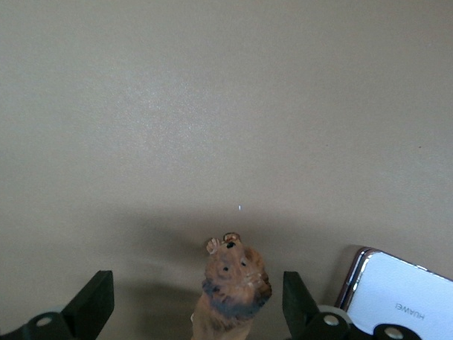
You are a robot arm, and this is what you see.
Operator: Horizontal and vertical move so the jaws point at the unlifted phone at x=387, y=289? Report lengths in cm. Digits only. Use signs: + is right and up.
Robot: (12.2, -1.8)
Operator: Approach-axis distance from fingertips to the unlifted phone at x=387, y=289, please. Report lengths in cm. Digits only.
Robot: 2.1
